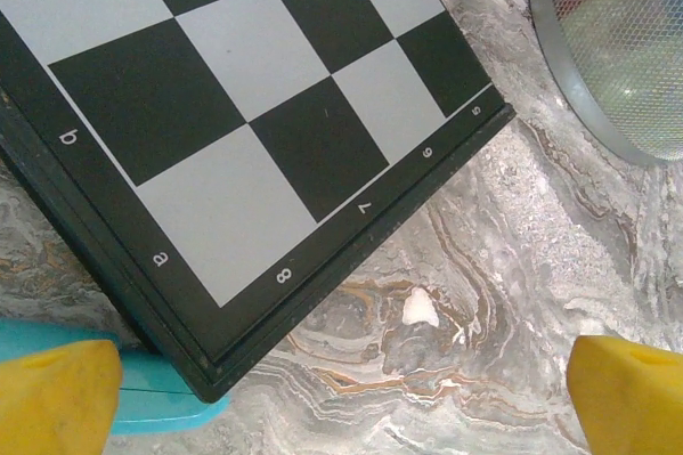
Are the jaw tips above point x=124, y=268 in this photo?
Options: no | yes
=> no
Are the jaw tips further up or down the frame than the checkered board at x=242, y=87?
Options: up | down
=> down
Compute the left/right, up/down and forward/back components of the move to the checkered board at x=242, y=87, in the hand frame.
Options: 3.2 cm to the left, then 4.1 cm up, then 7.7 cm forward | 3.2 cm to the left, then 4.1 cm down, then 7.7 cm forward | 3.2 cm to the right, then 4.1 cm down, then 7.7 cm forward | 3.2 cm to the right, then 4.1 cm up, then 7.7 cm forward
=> 3.2 cm to the left, then 4.1 cm up, then 7.7 cm forward
